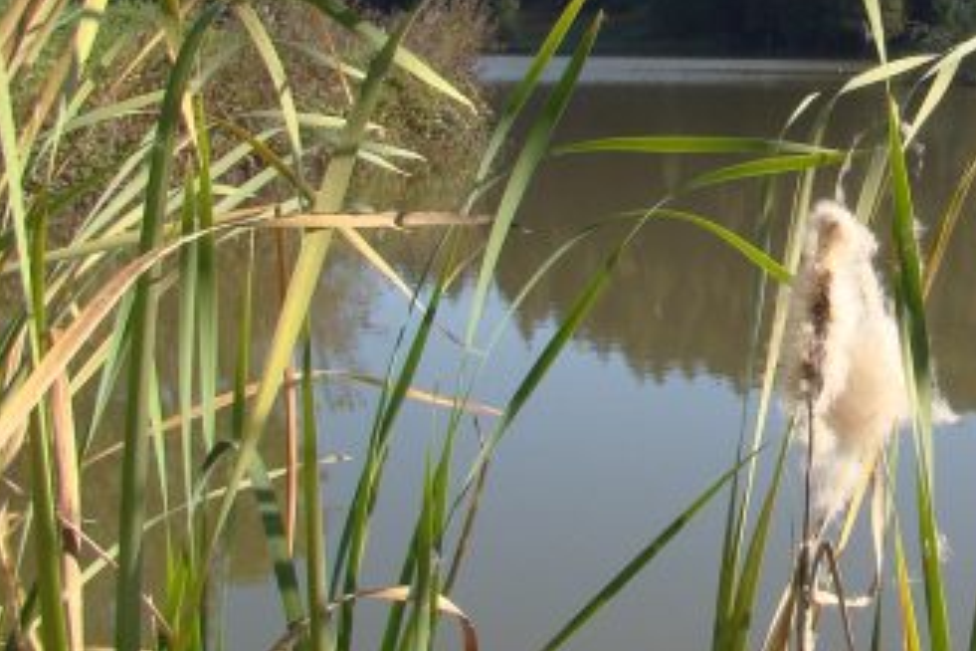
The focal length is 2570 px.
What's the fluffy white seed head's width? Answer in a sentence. I'd put it at 0.06 m.
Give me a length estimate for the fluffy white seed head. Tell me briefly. Maybe 0.17 m.
